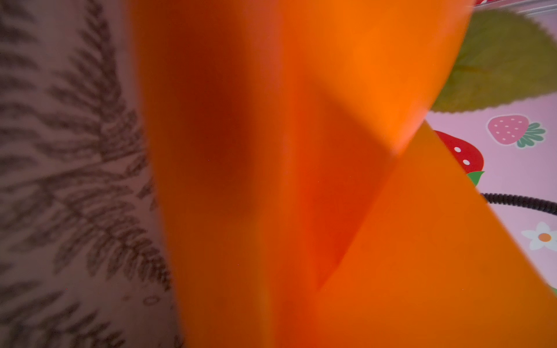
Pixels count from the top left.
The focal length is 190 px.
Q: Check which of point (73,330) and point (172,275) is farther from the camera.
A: point (172,275)
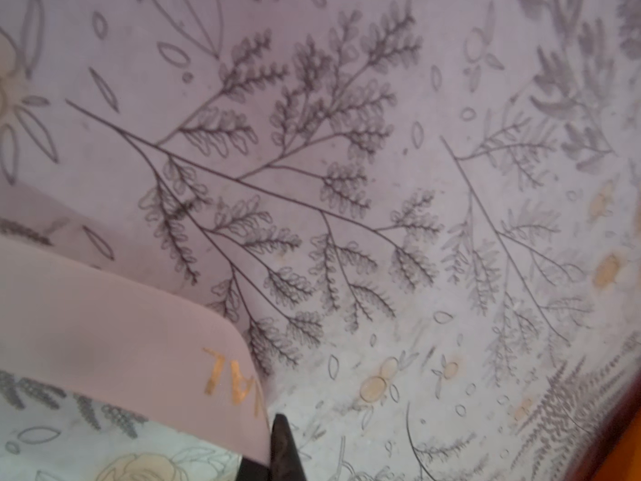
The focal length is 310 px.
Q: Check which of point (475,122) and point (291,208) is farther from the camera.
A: point (475,122)
